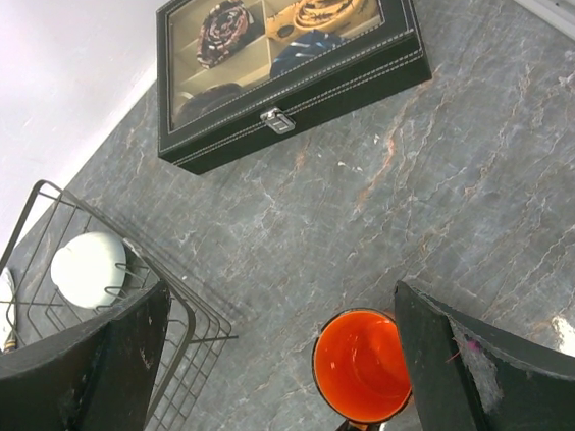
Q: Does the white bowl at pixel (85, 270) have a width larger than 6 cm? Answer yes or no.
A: Yes
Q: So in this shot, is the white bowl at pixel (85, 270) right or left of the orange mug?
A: left
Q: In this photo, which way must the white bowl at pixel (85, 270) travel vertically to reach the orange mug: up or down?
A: down
